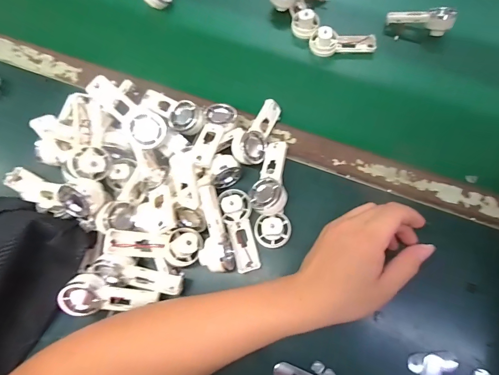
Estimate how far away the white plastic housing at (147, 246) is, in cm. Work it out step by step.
Opposite edges: (102, 247), (202, 247)
Real size ≈ 10.5 cm
Size in the image = 202 − 102 = 100 px
Focal length ≈ 300 px
Distance = focal length × real size / size in the image = 300 × 10.5 / 100 = 31.5 cm
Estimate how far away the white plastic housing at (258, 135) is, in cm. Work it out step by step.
Opposite edges: (270, 99), (243, 164)
Real size ≈ 8.7 cm
Size in the image = √((270 − 243)² + (164 − 99)²) = 70 px
Distance = focal length × real size / size in the image = 300 × 8.7 / 70 = 37.3 cm
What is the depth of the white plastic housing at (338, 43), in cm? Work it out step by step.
Opposite edges: (308, 41), (376, 41)
Real size ≈ 9.8 cm
Size in the image = 376 − 308 = 68 px
Distance = focal length × real size / size in the image = 300 × 9.8 / 68 = 43.2 cm
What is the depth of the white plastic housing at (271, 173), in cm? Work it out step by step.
Opposite edges: (271, 142), (269, 215)
Real size ≈ 8.4 cm
Size in the image = √((271 − 269)² + (215 − 142)²) = 73 px
Distance = focal length × real size / size in the image = 300 × 8.4 / 73 = 34.5 cm
